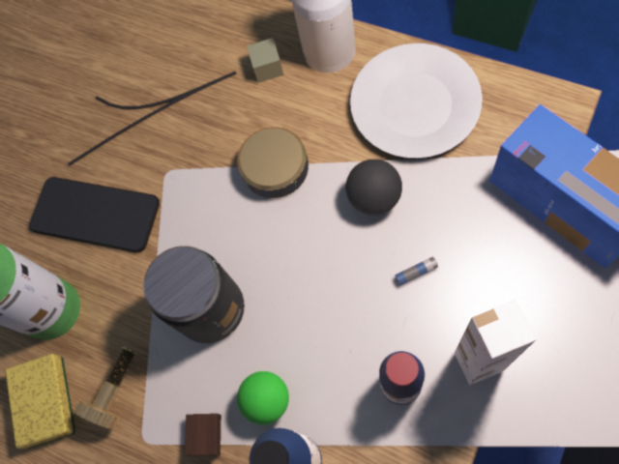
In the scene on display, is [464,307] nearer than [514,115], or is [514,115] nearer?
[464,307]

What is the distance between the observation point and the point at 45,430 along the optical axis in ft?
2.48

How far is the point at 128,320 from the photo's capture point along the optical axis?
2.678ft

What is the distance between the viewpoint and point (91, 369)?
801 millimetres

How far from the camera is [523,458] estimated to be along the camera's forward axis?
1577mm

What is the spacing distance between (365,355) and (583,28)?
5.055 ft

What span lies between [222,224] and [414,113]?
27.8 centimetres

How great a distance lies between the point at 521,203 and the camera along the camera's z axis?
800 millimetres

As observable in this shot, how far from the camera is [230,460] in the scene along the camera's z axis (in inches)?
29.46

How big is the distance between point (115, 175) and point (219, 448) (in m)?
0.37

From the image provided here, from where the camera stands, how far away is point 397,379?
25.20 inches

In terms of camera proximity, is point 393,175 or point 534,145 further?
point 393,175

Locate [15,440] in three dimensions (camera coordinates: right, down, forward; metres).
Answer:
(-0.326, 0.232, 0.758)

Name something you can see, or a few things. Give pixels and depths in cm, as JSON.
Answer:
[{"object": "bolt", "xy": [106, 394], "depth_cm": 75.6}, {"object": "block", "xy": [202, 434], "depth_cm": 74.1}, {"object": "ball", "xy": [262, 397], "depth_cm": 71.0}]

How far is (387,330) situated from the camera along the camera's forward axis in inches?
30.50

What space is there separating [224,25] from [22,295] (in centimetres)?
46.0

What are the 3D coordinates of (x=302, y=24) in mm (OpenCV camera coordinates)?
(-9, -249, 816)

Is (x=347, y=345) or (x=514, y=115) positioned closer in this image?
(x=347, y=345)
